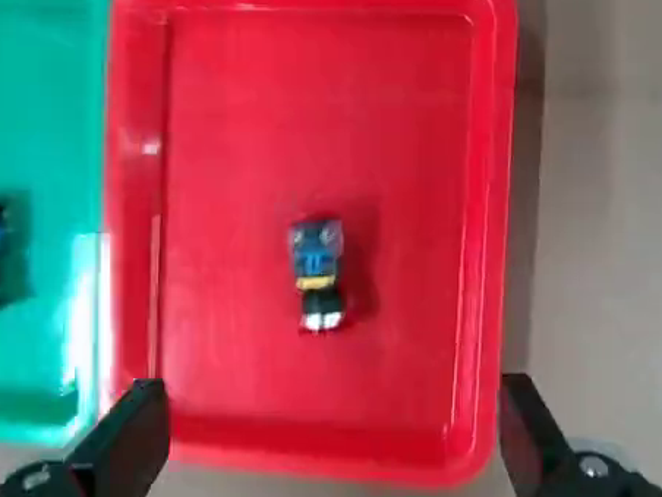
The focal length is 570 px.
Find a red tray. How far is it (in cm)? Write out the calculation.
Location: (284, 91)
Edge pixels: (107, 212), (504, 226)
Apparent span = √((504 − 107)² + (226 − 212)²) = 397 px
Real span ≈ 25.8 cm
Depth = focal length × real span / apparent span = 570 × 25.8 / 397 = 37.0 cm
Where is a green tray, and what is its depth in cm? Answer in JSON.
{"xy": [2, 32], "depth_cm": 41.0}
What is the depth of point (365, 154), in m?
0.39
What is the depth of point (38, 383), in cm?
41.4
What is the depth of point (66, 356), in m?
0.41
